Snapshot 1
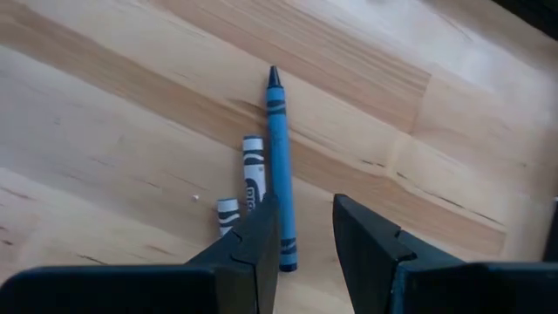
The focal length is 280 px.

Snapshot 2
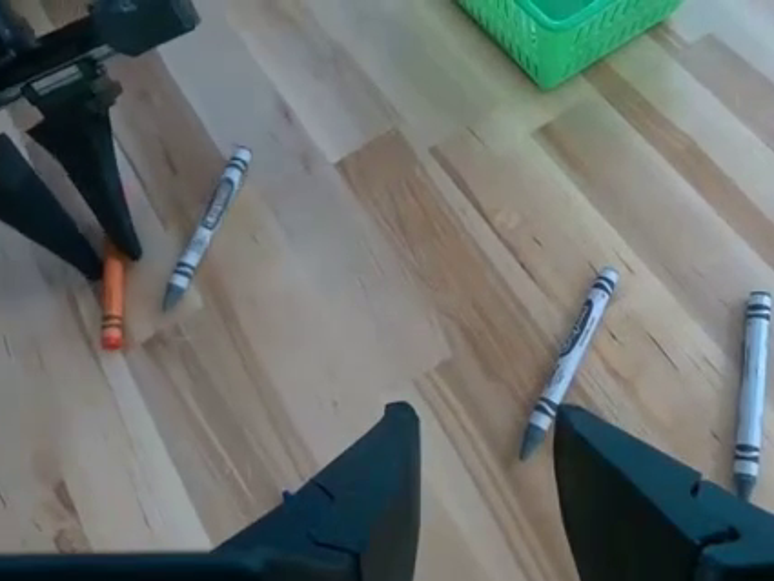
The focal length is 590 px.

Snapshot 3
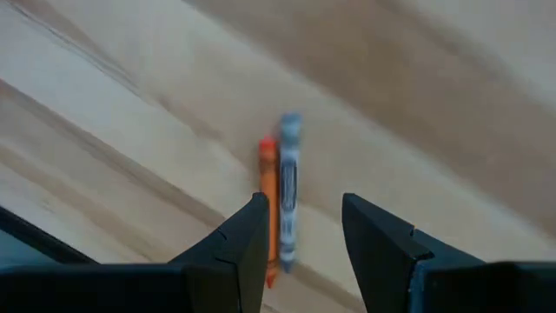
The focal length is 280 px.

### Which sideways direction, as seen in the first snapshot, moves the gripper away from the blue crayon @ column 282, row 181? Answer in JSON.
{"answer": "right"}

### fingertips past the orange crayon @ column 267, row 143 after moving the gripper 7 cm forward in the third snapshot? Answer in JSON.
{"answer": true}

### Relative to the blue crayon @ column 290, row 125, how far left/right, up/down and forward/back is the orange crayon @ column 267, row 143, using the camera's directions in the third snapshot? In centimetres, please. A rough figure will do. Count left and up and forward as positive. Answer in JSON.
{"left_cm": 1, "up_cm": -1, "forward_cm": 1}

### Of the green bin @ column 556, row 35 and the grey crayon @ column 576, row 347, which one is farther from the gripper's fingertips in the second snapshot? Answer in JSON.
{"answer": "green bin"}

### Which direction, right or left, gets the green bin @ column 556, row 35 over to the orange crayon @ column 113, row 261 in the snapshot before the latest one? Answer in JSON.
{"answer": "left"}

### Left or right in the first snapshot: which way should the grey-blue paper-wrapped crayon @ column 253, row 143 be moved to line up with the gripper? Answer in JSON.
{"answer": "right"}

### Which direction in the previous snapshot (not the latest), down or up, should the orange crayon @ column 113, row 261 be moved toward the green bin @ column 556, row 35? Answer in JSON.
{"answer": "up"}

